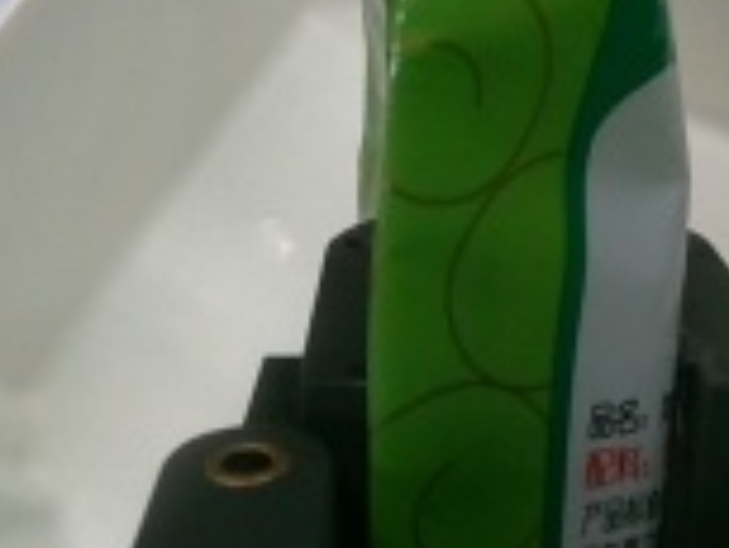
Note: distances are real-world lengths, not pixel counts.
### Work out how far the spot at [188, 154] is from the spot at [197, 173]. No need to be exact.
6 mm

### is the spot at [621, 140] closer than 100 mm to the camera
yes

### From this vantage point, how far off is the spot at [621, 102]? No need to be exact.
68 mm

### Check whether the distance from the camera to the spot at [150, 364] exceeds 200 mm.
yes

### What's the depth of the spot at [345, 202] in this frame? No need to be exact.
289 mm

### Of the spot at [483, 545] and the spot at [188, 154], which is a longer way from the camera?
the spot at [188, 154]

